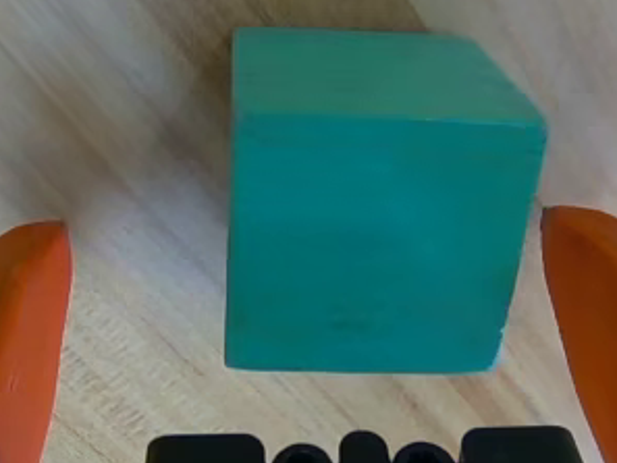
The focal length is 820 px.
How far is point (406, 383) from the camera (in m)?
0.17
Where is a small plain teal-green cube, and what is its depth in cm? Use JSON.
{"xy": [387, 150], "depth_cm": 10.6}
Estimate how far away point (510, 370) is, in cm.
17.3
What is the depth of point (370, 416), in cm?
17.7
